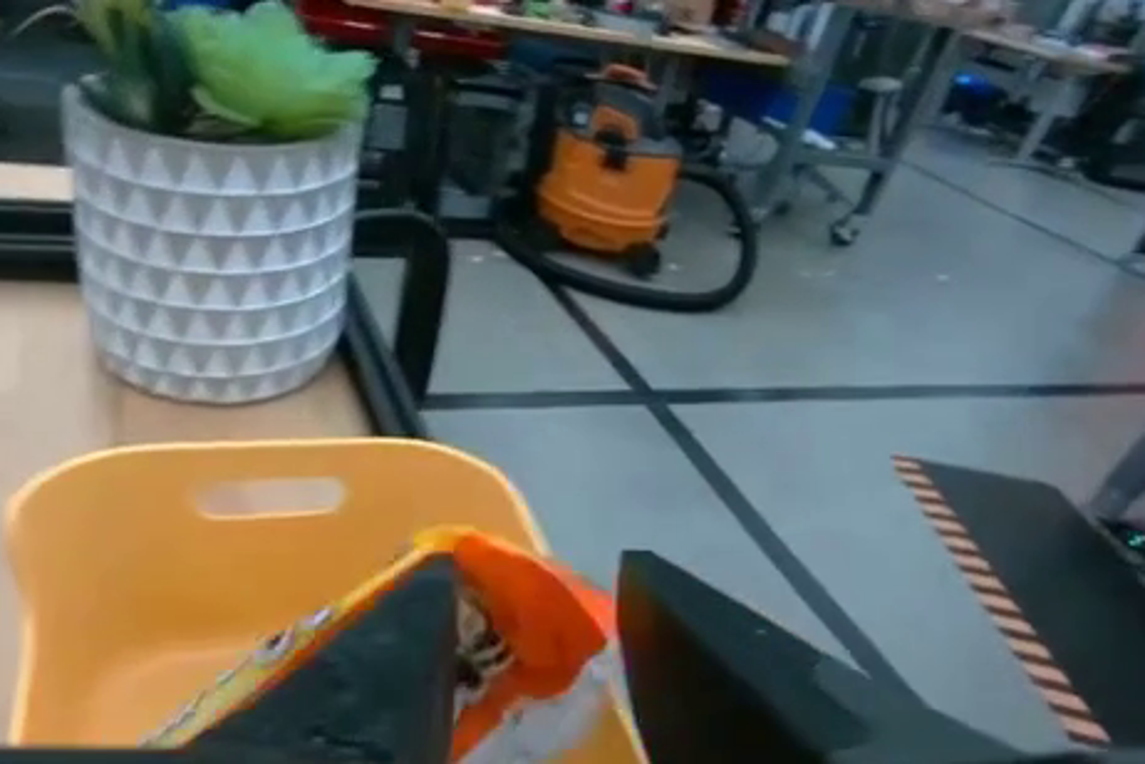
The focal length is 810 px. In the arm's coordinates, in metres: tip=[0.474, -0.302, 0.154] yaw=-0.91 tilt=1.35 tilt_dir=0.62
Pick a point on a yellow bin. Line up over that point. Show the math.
Yellow bin: at (187, 544)
Where the gripper would land: (534, 583)
Offset right in the picture ≈ -0.077 m
Offset up in the picture ≈ 0.108 m
Picture right, in the arm's axes = (cos(yaw), sin(yaw)) = (cos(-0.91), sin(-0.91)) = (0.614, -0.790)
Picture up, in the arm's axes = (-sin(yaw), cos(yaw)) = (0.790, 0.614)
Move = offset right × picture right + offset up × picture up = -0.077 × (0.614, -0.790) + 0.108 × (0.790, 0.614) = (0.038, 0.127) m
Goal = tip + move = (0.474, -0.302) + (0.038, 0.127) = (0.512, -0.175) m
Distance to move = √(0.038² + 0.127²) = 0.133 m
Lined up already (within 0.02 m)? 0.133 ≥ 0.02, so no
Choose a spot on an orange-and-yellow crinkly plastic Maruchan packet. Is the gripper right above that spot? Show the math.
Orange-and-yellow crinkly plastic Maruchan packet: at (534, 613)
Where the gripper would land: (534, 583)
Offset right in the picture ≈ 0.000 m
Offset up in the picture ≈ -0.005 m
Picture right, in the arm's axes = (cos(yaw), sin(yaw)) = (cos(-0.91), sin(-0.91)) = (0.614, -0.790)
Picture up, in the arm's axes = (-sin(yaw), cos(yaw)) = (0.790, 0.614)
Move = offset right × picture right + offset up × picture up = 0.000 × (0.614, -0.790) + (-0.005) × (0.790, 0.614) = (-0.004, -0.003) m
Goal = tip + move = (0.474, -0.302) + (-0.004, -0.003) = (0.470, -0.305) m
Distance to move = √((-0.004)² + (-0.003)²) = 0.005 m
Lined up (within 0.02 m)? 0.005 < 0.02, so yes
